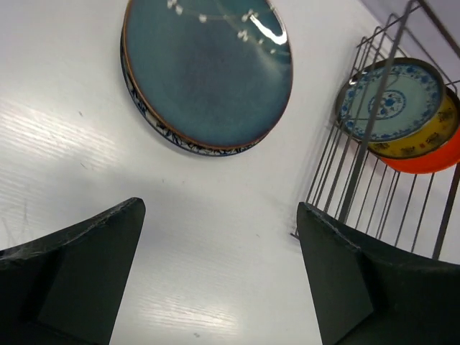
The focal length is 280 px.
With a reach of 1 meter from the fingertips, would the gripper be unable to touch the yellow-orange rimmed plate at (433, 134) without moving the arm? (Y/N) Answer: N
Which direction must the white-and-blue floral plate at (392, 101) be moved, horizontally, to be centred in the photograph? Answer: left
